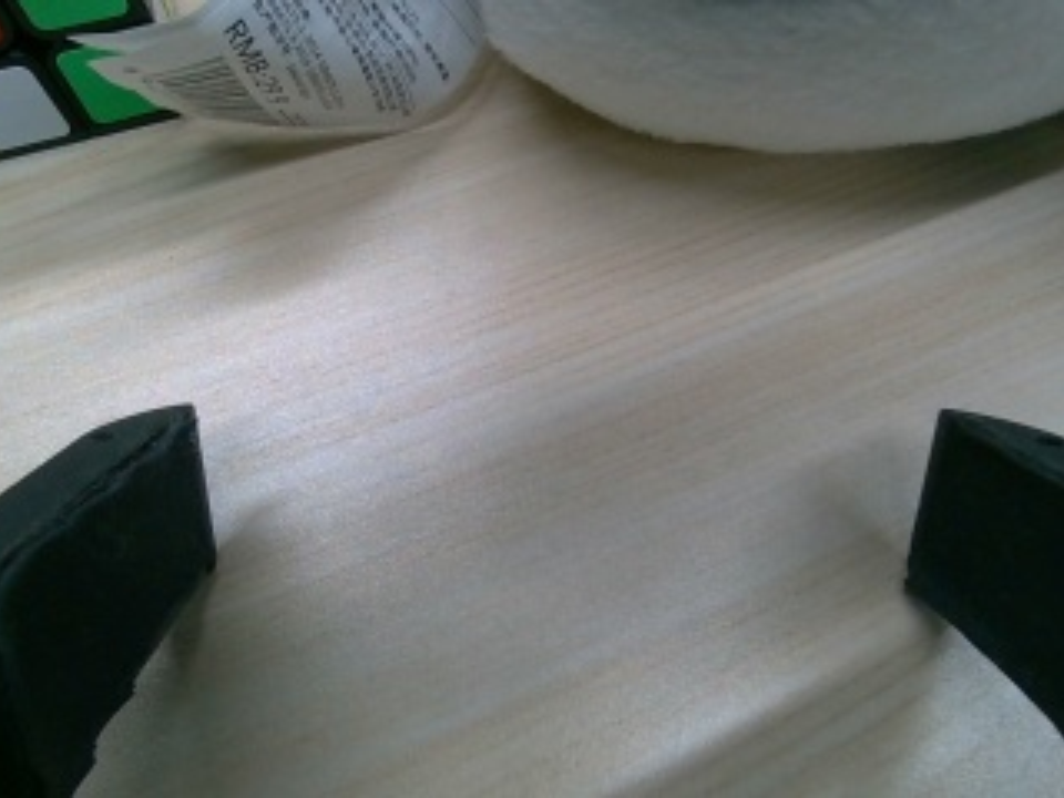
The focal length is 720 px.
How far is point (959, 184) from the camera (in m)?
0.13
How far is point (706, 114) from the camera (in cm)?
10.6
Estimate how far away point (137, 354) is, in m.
0.11
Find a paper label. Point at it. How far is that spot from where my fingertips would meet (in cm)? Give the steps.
Where the fingertips would meet: pixel (556, 447), depth: about 11.4 cm
Paper label: pixel (340, 64), depth: about 11.0 cm
Forward = object depth - fingertip depth = 11.0 - 11.4 = -0.4 cm
Right of the fingertips: about -3.3 cm
Down from the fingertips: about -5.9 cm
Straight-line distance = sqrt(forward^2 + right^2 + down^2) = sqrt((-0.4)^2 + (-3.3)^2 + (-5.9)^2) = 6.8 cm
